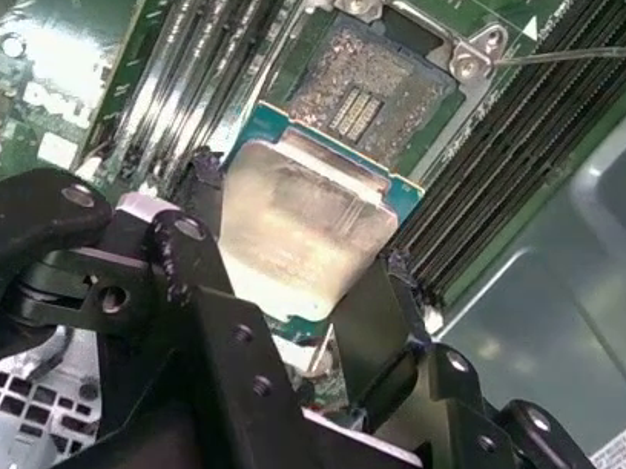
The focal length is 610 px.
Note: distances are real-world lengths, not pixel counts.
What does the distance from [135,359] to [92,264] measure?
1.8 cm

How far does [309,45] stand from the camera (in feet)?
0.717

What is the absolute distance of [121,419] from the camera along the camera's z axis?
3.61 inches

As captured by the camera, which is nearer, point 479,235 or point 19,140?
point 19,140

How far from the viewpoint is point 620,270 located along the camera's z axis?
0.715 feet

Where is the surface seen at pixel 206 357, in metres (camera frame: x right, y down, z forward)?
(-0.014, 0.016, 0.078)

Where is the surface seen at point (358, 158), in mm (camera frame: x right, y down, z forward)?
(10, -17, 144)

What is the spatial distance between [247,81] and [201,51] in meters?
0.020

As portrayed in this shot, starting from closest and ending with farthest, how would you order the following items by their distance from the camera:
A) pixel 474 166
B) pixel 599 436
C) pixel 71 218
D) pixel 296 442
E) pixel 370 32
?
pixel 296 442, pixel 71 218, pixel 599 436, pixel 370 32, pixel 474 166

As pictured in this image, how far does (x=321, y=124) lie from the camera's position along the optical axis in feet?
0.759

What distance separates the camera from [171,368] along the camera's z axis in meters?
0.088

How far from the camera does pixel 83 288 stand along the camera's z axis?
0.322ft

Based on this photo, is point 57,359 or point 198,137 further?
point 57,359

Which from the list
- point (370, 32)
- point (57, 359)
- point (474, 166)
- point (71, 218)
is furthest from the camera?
point (57, 359)

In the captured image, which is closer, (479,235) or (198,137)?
(198,137)

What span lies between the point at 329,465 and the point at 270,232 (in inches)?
2.84

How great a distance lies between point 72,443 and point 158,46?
0.655ft

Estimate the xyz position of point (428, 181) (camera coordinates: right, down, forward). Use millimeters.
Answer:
(46, -21, 252)

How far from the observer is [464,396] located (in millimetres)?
111

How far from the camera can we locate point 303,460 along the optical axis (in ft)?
0.226

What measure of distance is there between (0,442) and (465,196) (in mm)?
238

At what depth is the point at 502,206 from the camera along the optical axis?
0.259 metres

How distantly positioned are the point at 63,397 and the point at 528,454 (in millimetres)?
268
